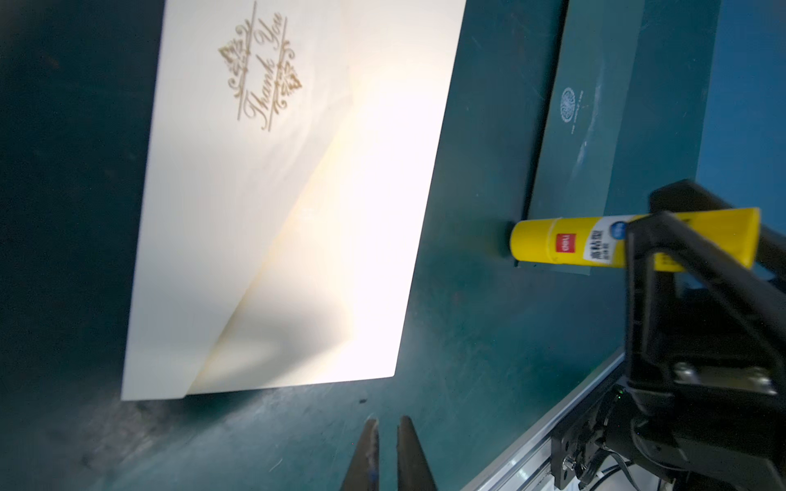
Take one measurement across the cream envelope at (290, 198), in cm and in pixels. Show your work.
Physical size ≈ 10.9 cm
Edges: (145, 182), (423, 214)
Size in pixels = √((423 - 145)² + (214 - 182)²) = 280 px
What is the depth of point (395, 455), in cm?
16.1
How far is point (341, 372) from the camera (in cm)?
13.3
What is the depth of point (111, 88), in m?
0.079
